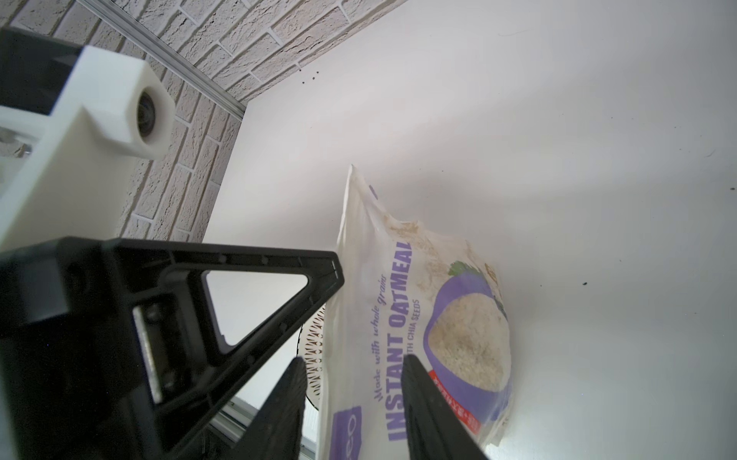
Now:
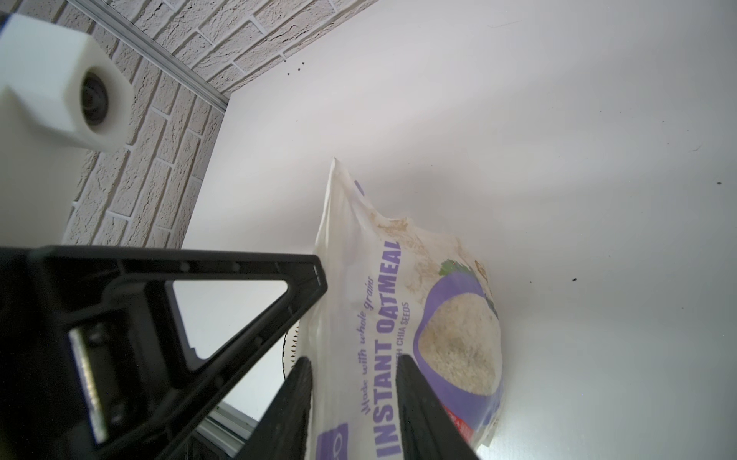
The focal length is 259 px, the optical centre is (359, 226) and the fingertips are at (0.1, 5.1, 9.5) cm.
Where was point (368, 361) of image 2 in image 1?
[381, 352]
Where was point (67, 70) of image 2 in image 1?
[128, 92]
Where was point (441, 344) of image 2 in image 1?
[450, 341]
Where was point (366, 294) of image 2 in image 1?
[379, 291]
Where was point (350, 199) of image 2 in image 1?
[365, 203]
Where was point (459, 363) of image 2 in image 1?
[468, 360]
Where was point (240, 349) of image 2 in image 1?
[266, 334]
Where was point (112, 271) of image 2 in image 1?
[164, 261]
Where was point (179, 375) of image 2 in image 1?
[213, 356]
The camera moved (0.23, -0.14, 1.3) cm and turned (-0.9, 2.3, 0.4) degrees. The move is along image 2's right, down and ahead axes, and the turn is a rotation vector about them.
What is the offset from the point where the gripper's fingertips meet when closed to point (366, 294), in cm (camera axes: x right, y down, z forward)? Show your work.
In image 1: (379, 291)
Lens distortion: small
Without the rotation = (379, 291) rotated by (0.9, -2.3, -0.4) degrees = (369, 286)
Parallax in y = 286 - 294 = -8 px, too small to triangulate
Estimated depth ≈ 12.9 cm
Right of the camera ≈ 0.4 cm
Down from the camera ≈ 3.2 cm
Offset = (right, down, depth) - fingertips = (0.4, 3.2, 12.9) - (0.1, 5.1, 9.5) = (0.3, -1.9, 3.4) cm
Would closing now pinch that exact spot? no
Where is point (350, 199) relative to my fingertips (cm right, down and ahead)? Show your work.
In image 1: (365, 203)
Lens distortion: small
Without the rotation = (365, 203) rotated by (0.9, -2.3, -0.4) degrees = (354, 199)
Parallax in x = 354 - 350 = 4 px, too small to triangulate
Estimated depth ≈ 14.0 cm
Right of the camera = (x - centre x) * depth / focal length = (350 - 359) * 14.0 / 259 = -0.5 cm
Down from the camera = (y - centre y) * depth / focal length = (199 - 226) * 14.0 / 259 = -1.5 cm
Offset = (right, down, depth) - fingertips = (-0.5, -1.5, 14.0) - (0.1, 5.1, 9.5) = (-0.6, -6.6, 4.5) cm
Would closing now pinch that exact spot? no
